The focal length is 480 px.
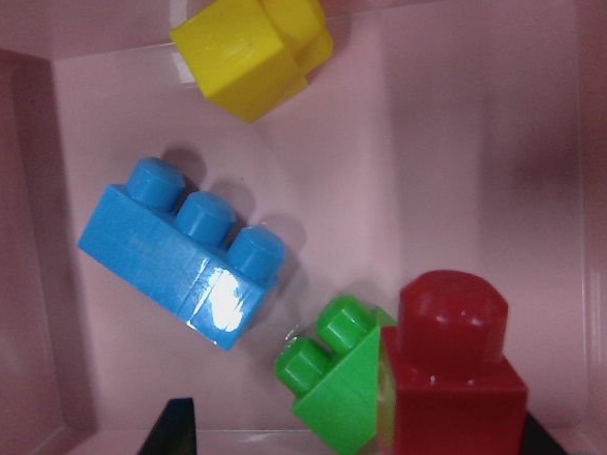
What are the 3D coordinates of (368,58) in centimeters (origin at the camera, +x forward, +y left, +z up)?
(24.2, -3.3, 8.4)

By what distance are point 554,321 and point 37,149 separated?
0.297m

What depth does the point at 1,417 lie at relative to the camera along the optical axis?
0.250 m

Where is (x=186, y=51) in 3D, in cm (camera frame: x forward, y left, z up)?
(19.2, 4.6, 7.0)

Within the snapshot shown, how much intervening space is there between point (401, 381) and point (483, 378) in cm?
2.1

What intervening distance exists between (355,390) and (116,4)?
20.6 centimetres

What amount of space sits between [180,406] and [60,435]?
0.663ft

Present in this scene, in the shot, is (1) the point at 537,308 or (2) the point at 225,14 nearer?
(2) the point at 225,14

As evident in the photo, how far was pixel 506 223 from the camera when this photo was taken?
0.240 metres

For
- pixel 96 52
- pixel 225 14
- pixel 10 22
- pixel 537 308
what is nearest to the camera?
pixel 225 14

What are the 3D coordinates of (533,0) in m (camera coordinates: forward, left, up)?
(0.226, -0.108, 0.107)

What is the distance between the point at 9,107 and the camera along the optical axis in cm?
27.5

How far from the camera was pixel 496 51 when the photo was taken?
9.11 inches

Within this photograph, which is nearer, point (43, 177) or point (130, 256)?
point (130, 256)

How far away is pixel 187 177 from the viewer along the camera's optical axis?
0.264 meters

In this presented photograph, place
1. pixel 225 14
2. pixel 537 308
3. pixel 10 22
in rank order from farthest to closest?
pixel 537 308 > pixel 10 22 > pixel 225 14

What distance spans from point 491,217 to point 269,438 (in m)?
0.170

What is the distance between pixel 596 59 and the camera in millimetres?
213

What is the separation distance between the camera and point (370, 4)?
0.231 meters

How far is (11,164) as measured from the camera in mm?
274

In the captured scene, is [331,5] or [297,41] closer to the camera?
[297,41]

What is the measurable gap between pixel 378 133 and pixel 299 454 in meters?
0.173

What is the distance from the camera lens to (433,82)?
238mm
